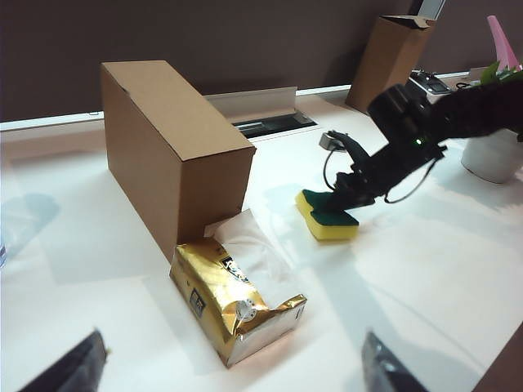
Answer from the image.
What is the remaining forward travel for the fingers to reach the tissue pack at (233, 298)? Roughly is fine. Write numbers in words. -> nine inches
Given the gripper's current pointing direction, how far ahead of the fingertips is the upright brown box at (172, 147)? Roughly is fine. Write numbers in words. -> eleven inches
The upright brown box at (172, 147), left or right of the fingertips, and how much? Roughly is fine. Write numbers in words. -> four inches left
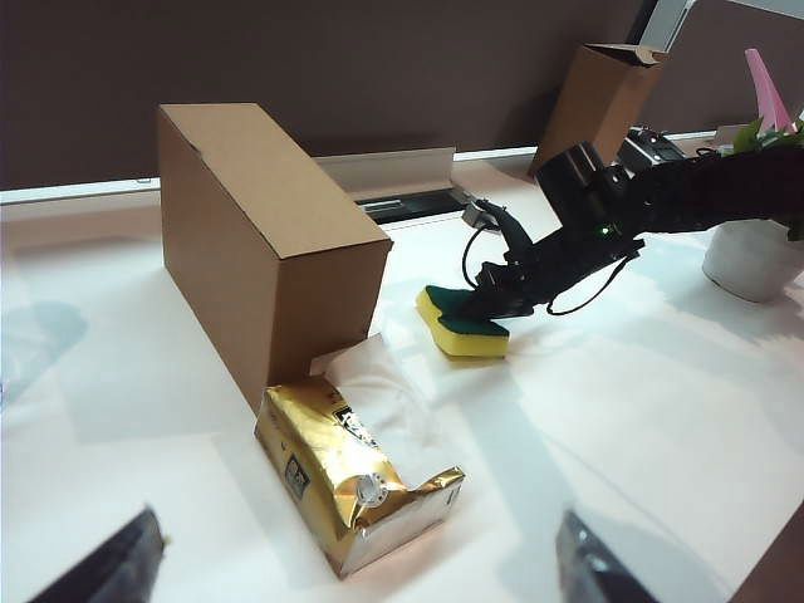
What is the remaining forward travel for the fingers to reach the long brown cardboard box at (256, 246)? Roughly is fine. Write numbers in words. -> twelve inches
Given the gripper's current pointing direction, how far ahead of the fingertips is the crumpled gold-and-silver tissue pack at (351, 483)? Roughly is fine. Write numbers in words. -> eight inches
The long brown cardboard box at (256, 246), left or right of the fingertips, and how much? Roughly is fine. Write numbers in words. -> four inches left
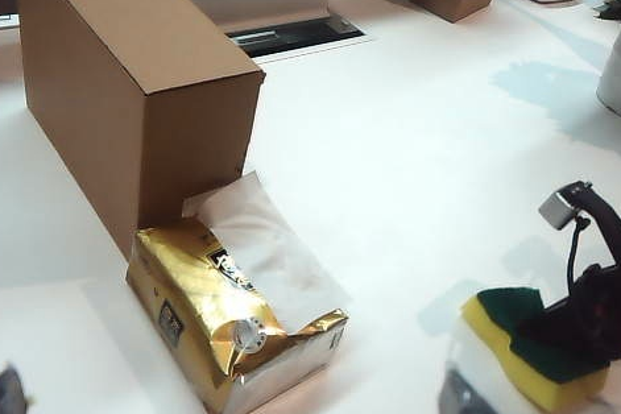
What is the remaining forward travel for the fingers to reach the pack at (239, 323)? Roughly is fine. Write numbers in words. -> nine inches
Given the gripper's current pointing direction, how far ahead of the fingertips is the sponge at (522, 356)? Roughly is fine. Write numbers in words. -> eleven inches
The sponge at (522, 356), left or right of the fingertips, and how much? Roughly is fine. Write numbers in words. -> eight inches right
